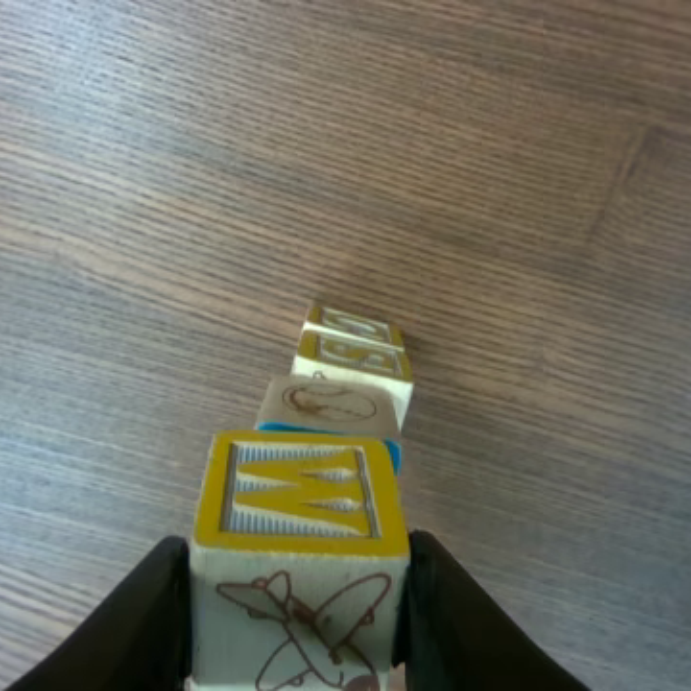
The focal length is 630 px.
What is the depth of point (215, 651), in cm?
8.8
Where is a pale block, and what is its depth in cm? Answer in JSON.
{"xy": [346, 361], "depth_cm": 15.5}
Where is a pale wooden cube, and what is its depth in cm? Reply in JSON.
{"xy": [300, 544], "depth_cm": 8.5}
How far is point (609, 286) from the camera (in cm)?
19.8
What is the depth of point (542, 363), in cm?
20.6
